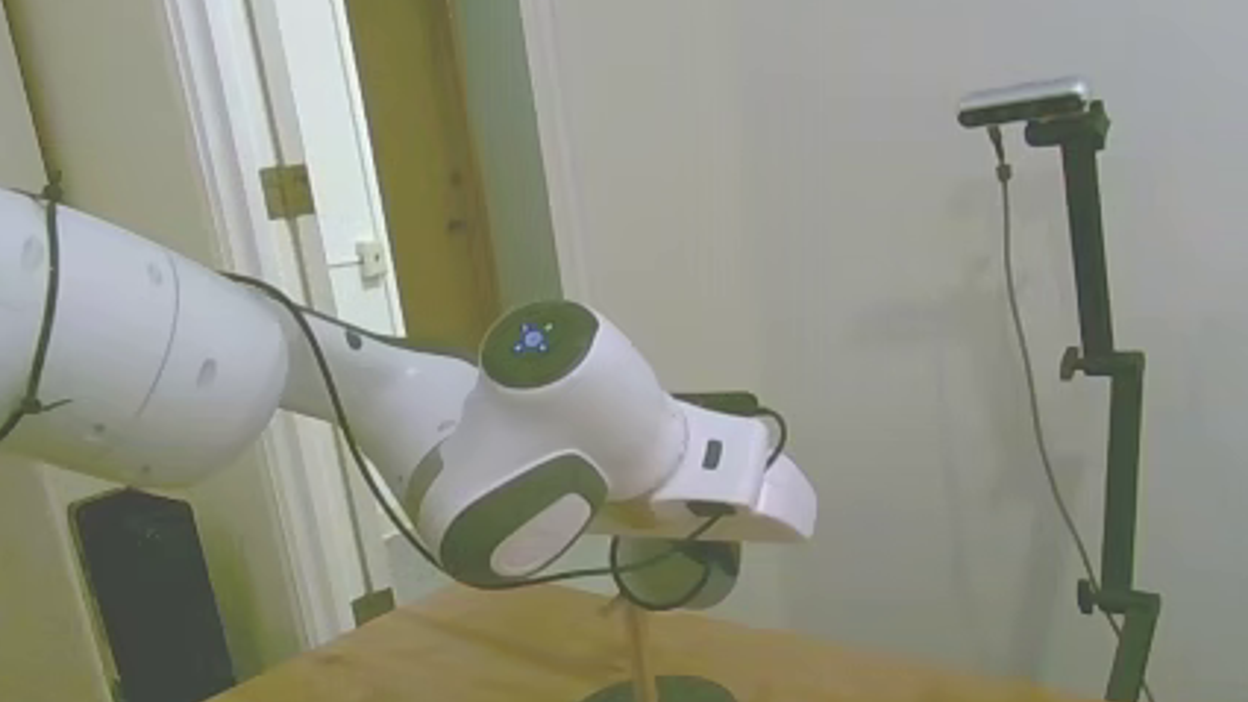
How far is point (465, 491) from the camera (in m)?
0.677
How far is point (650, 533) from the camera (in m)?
0.862
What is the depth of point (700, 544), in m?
0.884
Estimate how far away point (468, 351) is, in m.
0.775
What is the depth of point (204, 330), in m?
0.515
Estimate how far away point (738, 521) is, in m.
0.808
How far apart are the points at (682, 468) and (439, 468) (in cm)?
16.0
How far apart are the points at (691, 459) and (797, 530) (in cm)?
9.4
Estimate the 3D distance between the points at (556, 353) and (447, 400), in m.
0.101
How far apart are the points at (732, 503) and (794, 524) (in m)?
0.059
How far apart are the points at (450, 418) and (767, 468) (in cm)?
21.0
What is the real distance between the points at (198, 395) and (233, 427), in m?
0.026
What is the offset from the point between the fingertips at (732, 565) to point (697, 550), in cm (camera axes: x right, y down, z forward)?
-3.0, -1.6, -4.6
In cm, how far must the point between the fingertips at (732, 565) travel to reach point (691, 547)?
6.4
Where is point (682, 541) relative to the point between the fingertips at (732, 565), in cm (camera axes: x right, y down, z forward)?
-4.2, -2.4, -5.7
